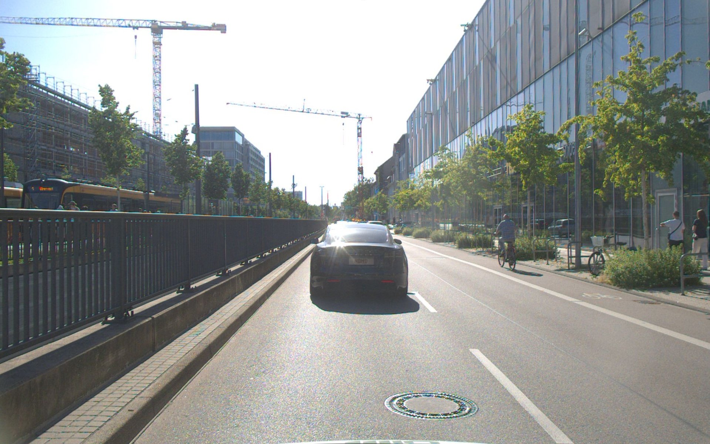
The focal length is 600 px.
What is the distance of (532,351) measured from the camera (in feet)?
23.2

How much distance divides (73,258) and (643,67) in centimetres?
1429

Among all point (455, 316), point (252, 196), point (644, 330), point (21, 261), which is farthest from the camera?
point (252, 196)

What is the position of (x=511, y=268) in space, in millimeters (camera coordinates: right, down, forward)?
(4887, 1550, 19359)

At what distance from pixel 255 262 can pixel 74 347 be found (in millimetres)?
8500

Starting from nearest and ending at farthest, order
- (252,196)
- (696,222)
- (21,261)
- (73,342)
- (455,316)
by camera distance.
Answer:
(21,261) < (73,342) < (455,316) < (696,222) < (252,196)

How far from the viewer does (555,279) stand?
1611 centimetres

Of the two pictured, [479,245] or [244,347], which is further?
[479,245]

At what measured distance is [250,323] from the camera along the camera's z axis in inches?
334

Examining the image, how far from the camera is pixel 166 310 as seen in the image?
253 inches

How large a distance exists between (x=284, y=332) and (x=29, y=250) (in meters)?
4.24

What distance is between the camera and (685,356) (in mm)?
6892

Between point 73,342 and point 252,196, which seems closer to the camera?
point 73,342

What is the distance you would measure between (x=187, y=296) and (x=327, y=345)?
1850mm

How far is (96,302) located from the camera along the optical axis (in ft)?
16.8

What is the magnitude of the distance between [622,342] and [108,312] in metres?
6.04

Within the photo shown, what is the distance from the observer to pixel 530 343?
294 inches

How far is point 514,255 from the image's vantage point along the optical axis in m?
19.8

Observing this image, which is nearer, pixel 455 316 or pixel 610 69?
pixel 455 316

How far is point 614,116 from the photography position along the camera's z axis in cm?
1526

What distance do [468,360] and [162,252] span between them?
3685 millimetres

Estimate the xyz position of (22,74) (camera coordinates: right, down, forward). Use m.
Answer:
(-8.39, -3.41, 14.79)

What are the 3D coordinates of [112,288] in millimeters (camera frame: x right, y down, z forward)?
(-2290, 615, 5503)
